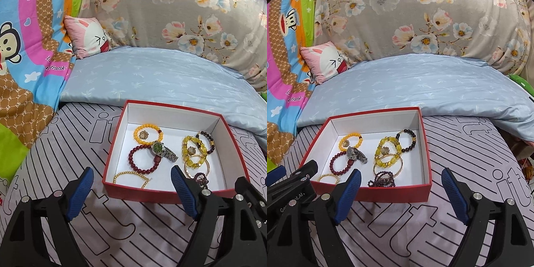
**Question:** What depth would a depth sensor at the camera report for the folded light blue quilt at <151, 80> in centimetres? Reply in plain English.
**Answer:** In this image, the depth of the folded light blue quilt at <151, 80> is roughly 41 centimetres.

**Question:** how far away is the point at <210, 157> from the camera in this shot
(Unit: centimetres) Reply in plain English.
**Answer:** Relative to the camera, the point at <210, 157> sits at a depth of 24 centimetres.

**Question:** Which one is deeper in the image, the small pink pillow at <88, 35> or the red box at <141, 189>? Reply in plain English.
**Answer:** Given the red box at <141, 189> and the small pink pillow at <88, 35>, the farther one from the lens is the small pink pillow.

**Question:** Given 44 centimetres, is the green-faced watch at <158, 149> nearer the camera than that? Answer yes or no.
**Answer:** Yes

